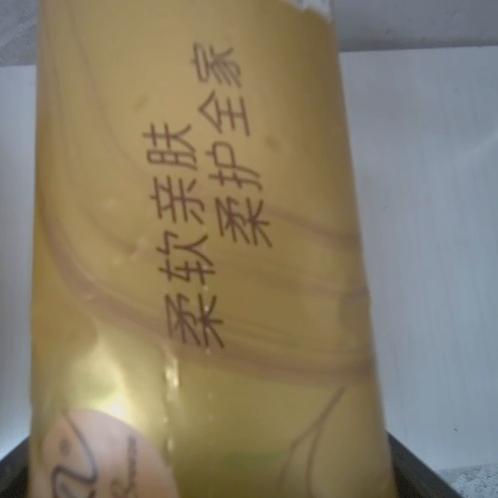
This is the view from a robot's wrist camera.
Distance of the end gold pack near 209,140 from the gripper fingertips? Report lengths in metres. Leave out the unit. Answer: 0.083
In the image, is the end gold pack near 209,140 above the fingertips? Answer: yes
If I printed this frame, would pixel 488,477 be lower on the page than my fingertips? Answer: yes
